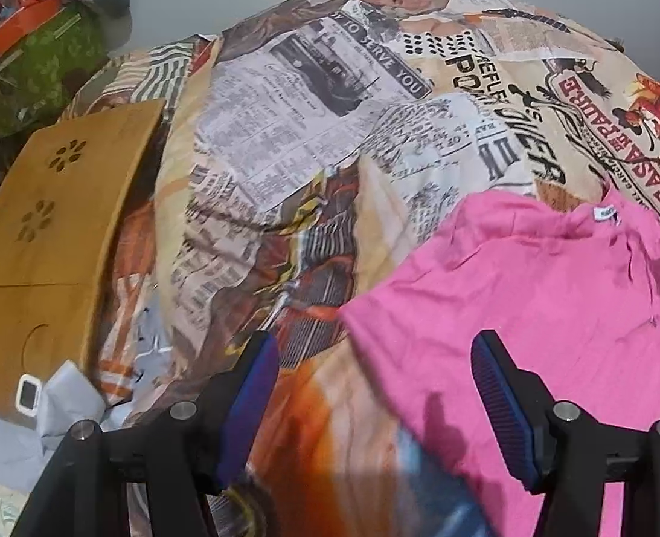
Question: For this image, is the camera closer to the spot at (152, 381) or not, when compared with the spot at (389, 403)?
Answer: Nope

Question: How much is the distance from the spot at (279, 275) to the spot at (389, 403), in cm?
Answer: 19.1

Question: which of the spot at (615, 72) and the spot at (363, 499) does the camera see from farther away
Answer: spot at (615, 72)

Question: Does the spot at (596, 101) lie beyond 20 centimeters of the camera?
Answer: Yep

